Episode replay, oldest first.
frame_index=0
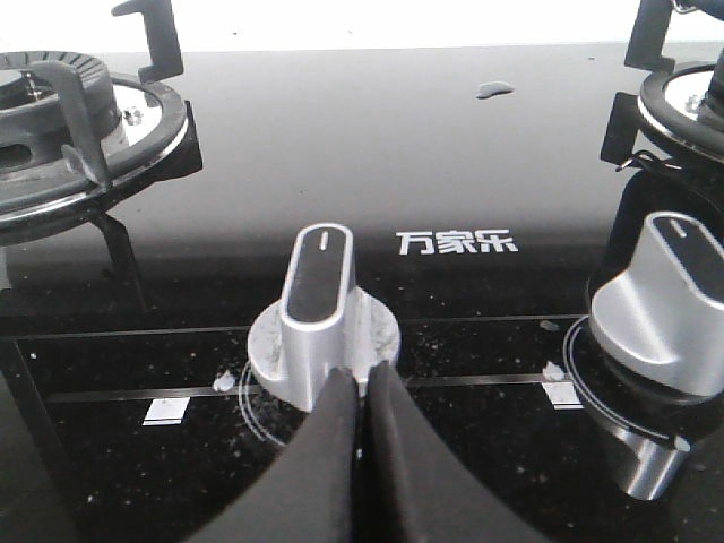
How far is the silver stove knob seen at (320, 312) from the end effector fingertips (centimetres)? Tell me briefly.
It's 2.5cm.
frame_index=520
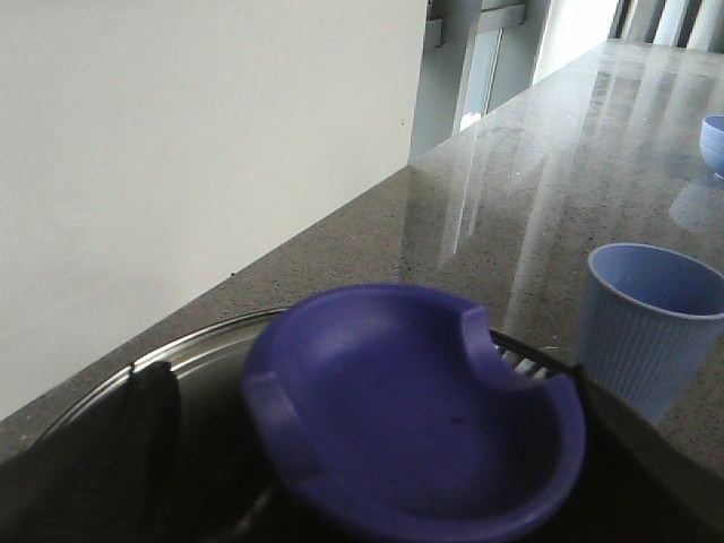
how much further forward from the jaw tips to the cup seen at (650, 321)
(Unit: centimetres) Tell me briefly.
Around 18.2cm forward.
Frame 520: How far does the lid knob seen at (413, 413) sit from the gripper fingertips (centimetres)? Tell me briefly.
Around 1.1cm to the lid knob seen at (413, 413).
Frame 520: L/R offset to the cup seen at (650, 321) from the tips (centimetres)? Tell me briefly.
Probably 16.4cm right.
